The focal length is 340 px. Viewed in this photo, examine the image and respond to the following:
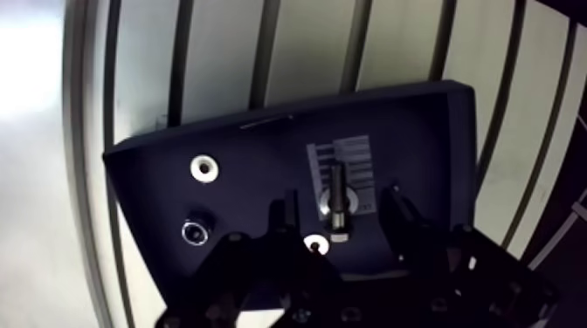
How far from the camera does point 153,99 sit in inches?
7.64

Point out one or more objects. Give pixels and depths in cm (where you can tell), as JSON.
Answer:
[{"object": "small washer", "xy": [314, 245]}, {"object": "dark tray", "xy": [411, 131], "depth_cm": 18.2}, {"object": "nut", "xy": [194, 232], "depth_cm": 21.2}]

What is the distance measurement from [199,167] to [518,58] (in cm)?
21.3

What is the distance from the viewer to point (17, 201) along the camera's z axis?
0.222 meters

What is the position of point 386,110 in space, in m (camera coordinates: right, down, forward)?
(0.059, -0.032, 0.179)

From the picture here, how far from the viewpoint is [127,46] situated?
183 millimetres

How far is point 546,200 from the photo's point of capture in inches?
7.63

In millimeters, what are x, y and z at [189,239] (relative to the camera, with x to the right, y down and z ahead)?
(-60, 47, 209)

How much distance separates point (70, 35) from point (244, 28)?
0.115 meters

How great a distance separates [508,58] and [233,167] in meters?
0.190

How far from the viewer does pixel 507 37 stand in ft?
0.525

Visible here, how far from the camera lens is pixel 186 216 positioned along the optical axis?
214mm

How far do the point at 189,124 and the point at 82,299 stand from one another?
0.690ft

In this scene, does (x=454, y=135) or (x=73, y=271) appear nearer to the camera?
(x=454, y=135)

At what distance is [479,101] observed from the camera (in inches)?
6.95

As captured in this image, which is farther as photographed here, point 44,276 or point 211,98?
point 44,276

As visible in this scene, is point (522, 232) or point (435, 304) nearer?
point (435, 304)

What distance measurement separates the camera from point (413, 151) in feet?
0.611
